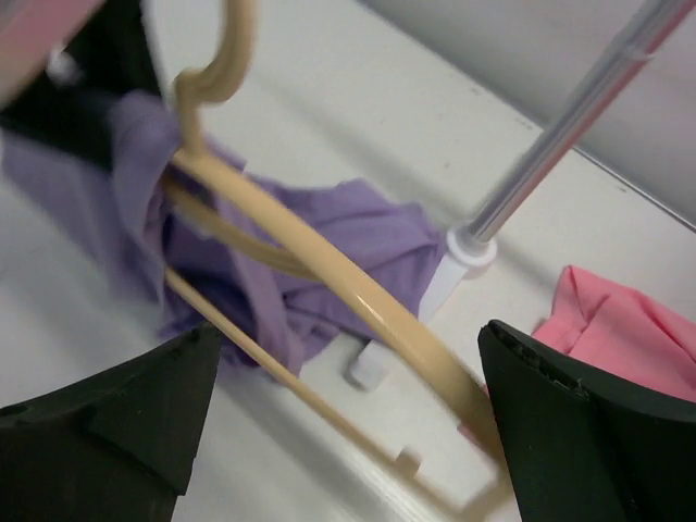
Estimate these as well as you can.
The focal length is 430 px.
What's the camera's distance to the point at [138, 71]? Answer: 153 millimeters
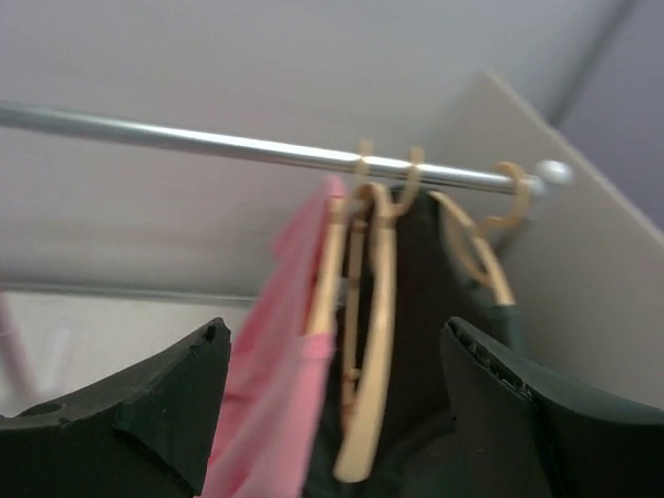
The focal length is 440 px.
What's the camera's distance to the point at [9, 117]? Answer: 283 millimeters
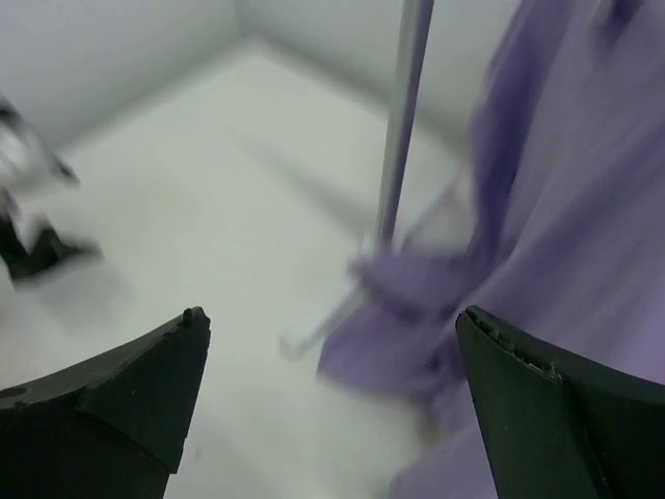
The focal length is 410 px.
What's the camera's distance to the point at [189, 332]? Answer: 128 millimeters
